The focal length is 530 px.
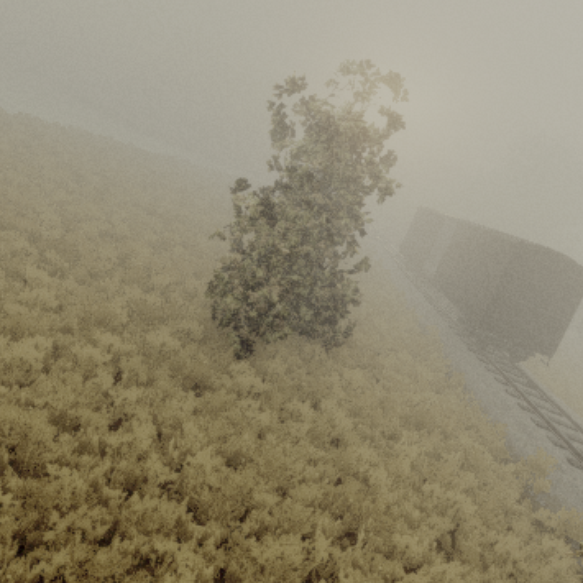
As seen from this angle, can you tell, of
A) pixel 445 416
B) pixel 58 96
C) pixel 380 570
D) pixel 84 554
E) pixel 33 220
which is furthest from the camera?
pixel 58 96

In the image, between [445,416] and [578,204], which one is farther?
[578,204]

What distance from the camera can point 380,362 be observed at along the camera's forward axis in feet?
50.8

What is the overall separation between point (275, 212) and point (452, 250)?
669 inches

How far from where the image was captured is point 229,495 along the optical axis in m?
7.57

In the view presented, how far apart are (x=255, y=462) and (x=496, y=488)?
16.8 ft

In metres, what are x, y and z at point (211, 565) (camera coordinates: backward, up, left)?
(-6.34, -3.07, 0.86)

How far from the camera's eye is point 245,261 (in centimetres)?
1207

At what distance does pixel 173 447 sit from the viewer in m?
8.27

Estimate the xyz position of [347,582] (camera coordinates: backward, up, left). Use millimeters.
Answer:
(-6614, -3495, -721)

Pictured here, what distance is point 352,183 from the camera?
1355 cm

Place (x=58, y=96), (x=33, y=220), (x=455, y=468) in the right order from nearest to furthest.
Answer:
1. (x=455, y=468)
2. (x=33, y=220)
3. (x=58, y=96)

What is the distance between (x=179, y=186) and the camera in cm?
3171

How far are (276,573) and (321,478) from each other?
116 inches

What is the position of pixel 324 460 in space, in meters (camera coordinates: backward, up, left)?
(-9.56, -2.97, -0.64)

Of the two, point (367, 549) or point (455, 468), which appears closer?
point (367, 549)

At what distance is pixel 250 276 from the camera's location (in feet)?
38.1

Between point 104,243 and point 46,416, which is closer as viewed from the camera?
point 46,416

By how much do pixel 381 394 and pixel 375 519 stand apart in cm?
567

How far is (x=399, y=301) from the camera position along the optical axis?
27412mm
